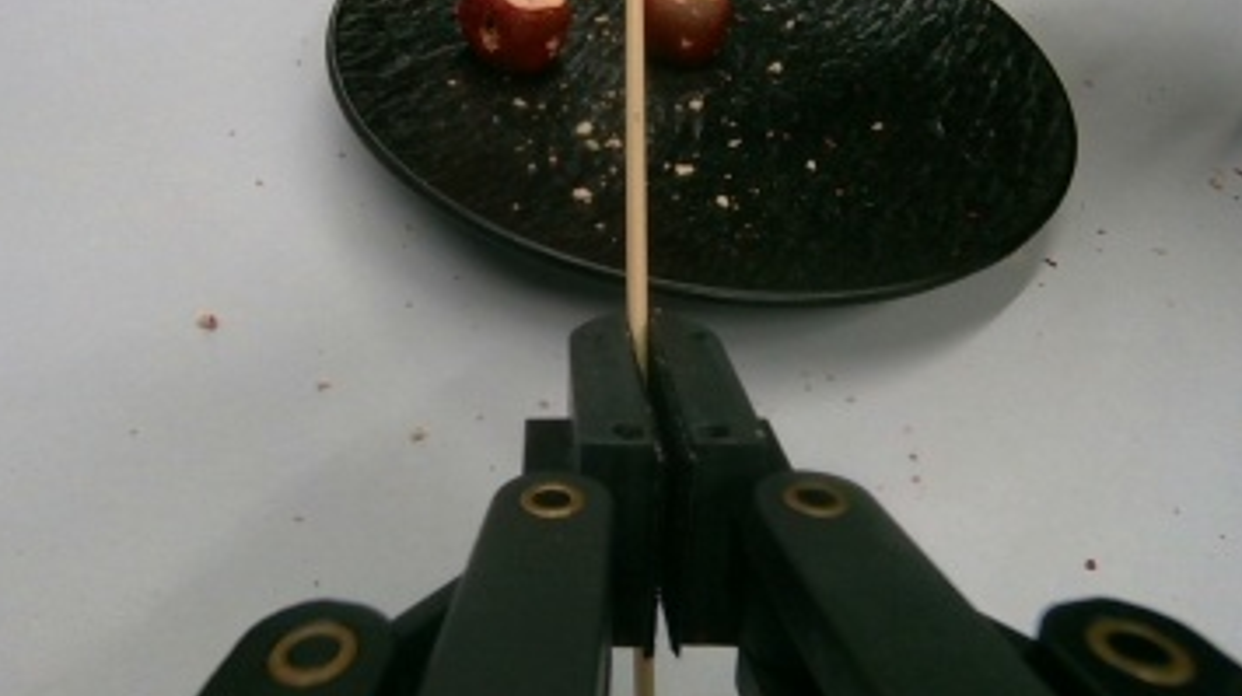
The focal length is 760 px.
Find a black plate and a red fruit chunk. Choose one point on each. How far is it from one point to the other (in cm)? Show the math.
Black plate: at (862, 152), depth: about 20.8 cm
Red fruit chunk: at (512, 5), depth: about 20.5 cm
Gap across the image: about 10.3 cm
Depth gap = 20.8 - 20.5 = 0.3 cm
Total distance = sqrt(gap across the image^2 + depth gap^2) = sqrt(10.3^2 + 0.3^2) = 10.3 cm
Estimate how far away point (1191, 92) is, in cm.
26.0
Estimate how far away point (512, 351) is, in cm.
17.0
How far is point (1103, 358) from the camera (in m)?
0.180
